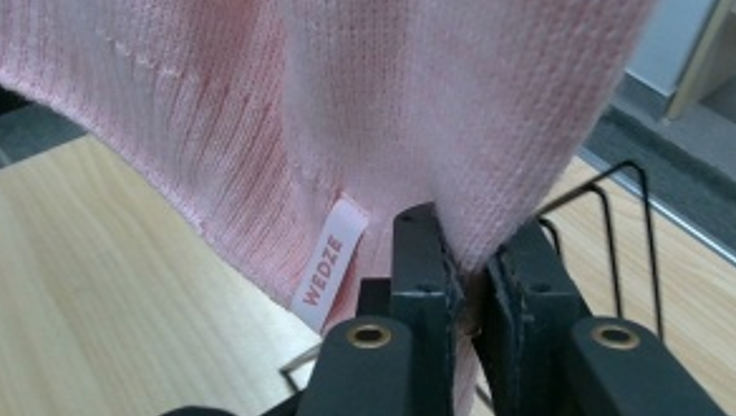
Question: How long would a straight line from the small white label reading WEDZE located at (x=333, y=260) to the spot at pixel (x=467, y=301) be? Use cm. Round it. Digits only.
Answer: 7

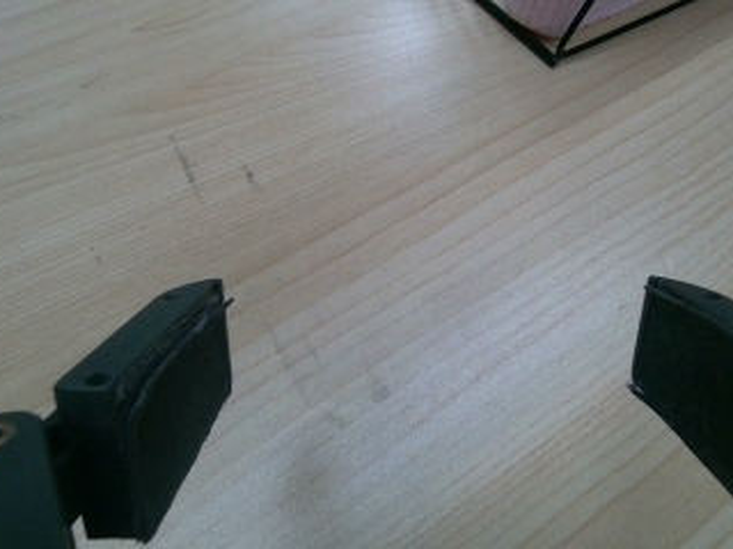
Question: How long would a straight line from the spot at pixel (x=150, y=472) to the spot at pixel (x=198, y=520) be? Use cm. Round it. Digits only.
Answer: 8

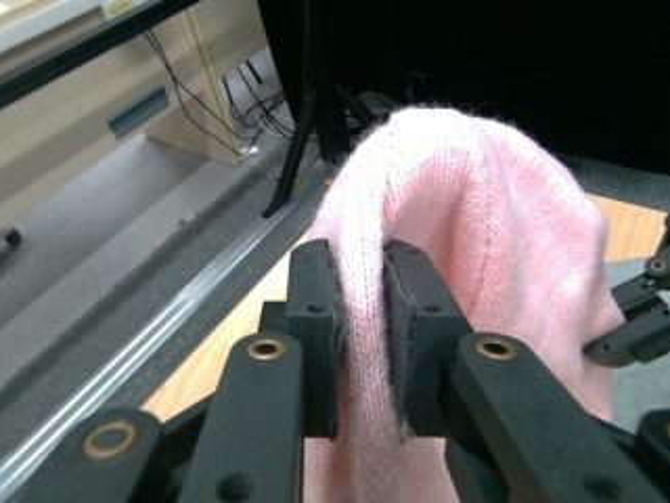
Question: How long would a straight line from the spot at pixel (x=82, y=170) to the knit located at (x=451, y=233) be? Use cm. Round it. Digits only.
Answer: 134

